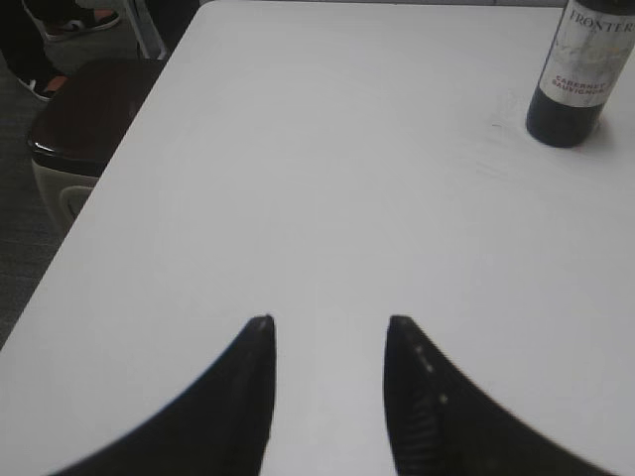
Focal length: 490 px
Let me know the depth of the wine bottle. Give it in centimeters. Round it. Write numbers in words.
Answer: Thirty-seven centimetres.
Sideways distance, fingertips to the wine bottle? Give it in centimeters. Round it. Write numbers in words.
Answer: Twenty centimetres right.
